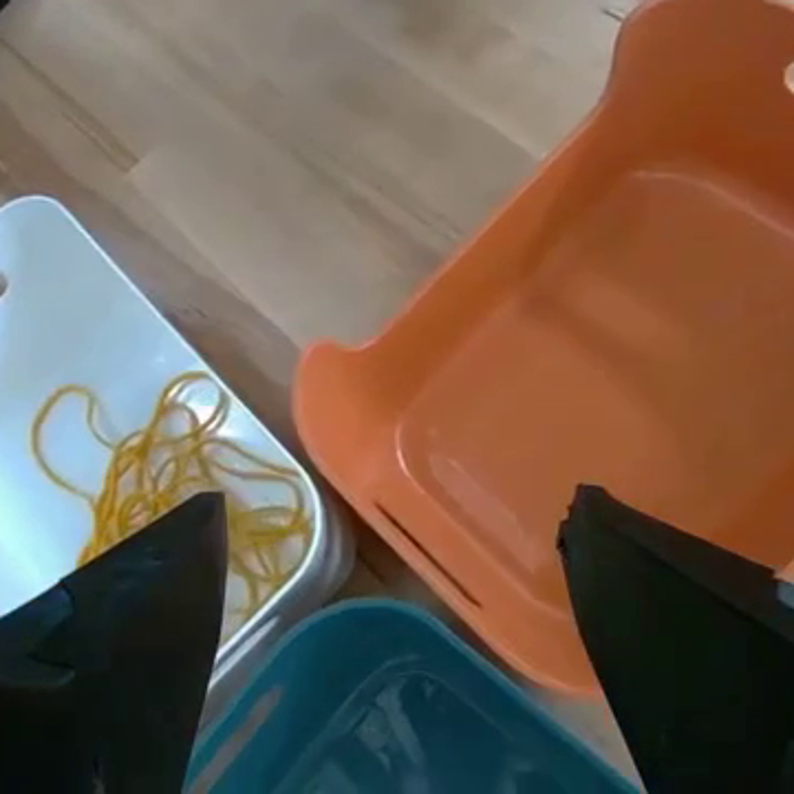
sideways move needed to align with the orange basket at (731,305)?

Right by 14.1 centimetres.

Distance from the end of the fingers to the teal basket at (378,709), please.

18.4 centimetres.

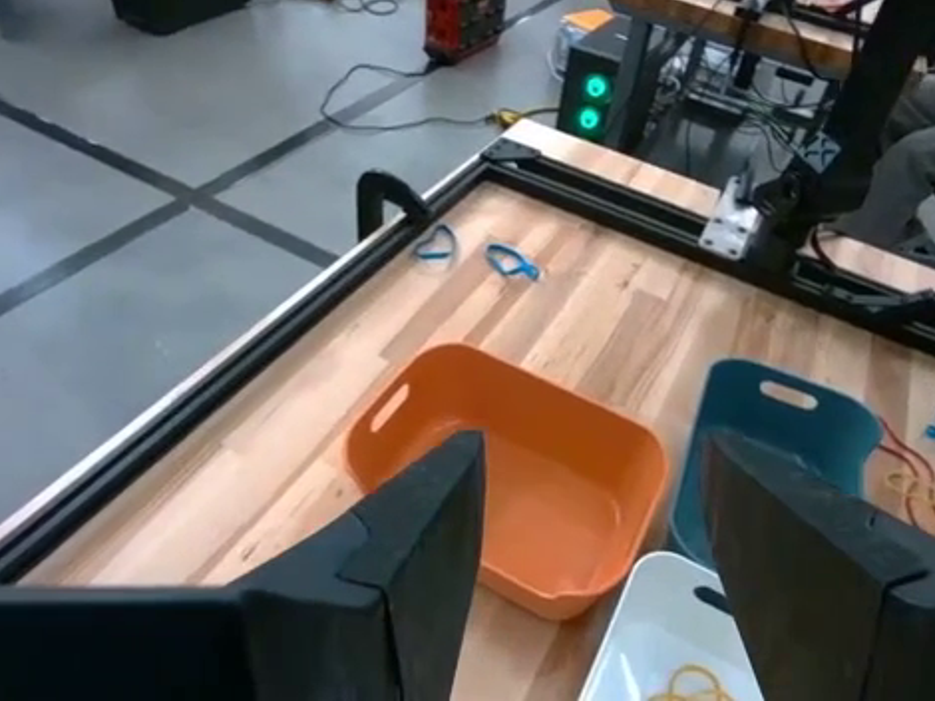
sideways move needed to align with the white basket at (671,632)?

Right by 7.8 centimetres.

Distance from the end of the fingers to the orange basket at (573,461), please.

42.1 centimetres.

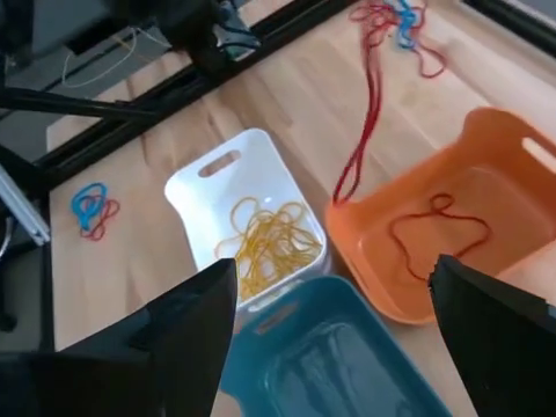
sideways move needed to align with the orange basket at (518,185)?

Right by 20.9 centimetres.

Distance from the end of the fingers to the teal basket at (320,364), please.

29.0 centimetres.

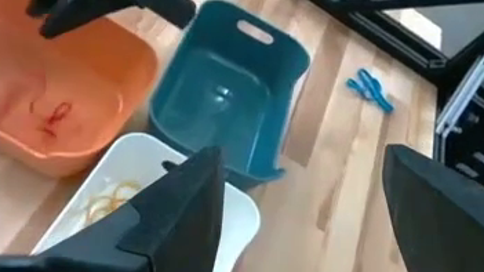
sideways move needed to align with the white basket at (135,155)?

Left by 12.8 centimetres.

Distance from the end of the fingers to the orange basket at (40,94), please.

40.3 centimetres.

